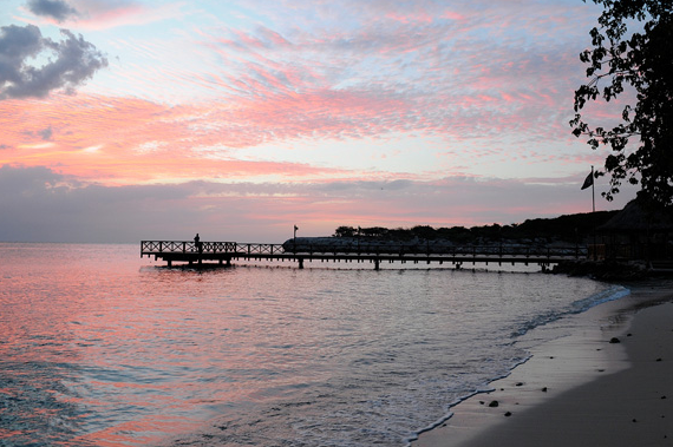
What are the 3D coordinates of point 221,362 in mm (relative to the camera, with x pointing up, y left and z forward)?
(-3430, 2832, 13488)

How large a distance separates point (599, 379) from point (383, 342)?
308 inches

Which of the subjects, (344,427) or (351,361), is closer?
(344,427)

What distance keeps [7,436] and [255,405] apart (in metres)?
3.83

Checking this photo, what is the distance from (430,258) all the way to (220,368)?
171 feet

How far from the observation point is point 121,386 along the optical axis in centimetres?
1147

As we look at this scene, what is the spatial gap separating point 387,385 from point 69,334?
1352 cm

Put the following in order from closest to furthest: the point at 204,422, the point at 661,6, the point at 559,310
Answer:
the point at 204,422, the point at 661,6, the point at 559,310

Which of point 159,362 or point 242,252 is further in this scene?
point 242,252

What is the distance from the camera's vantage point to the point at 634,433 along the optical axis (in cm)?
590

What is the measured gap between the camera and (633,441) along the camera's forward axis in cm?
564

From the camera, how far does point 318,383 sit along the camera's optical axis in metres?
10.9

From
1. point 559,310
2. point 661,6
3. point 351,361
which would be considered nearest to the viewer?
point 661,6

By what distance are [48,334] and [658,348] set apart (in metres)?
18.6

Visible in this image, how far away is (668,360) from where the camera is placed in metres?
9.82

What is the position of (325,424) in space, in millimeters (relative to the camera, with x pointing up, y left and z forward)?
(-2937, 164, 8013)

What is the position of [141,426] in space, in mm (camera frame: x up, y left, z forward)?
(-3183, 3061, 8597)

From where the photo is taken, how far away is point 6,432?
8.76 m

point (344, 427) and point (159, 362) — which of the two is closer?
point (344, 427)

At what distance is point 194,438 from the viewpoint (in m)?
7.77

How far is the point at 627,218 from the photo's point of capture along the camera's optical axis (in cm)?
4371

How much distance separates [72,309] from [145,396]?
19.4 metres

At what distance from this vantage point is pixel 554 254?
219ft
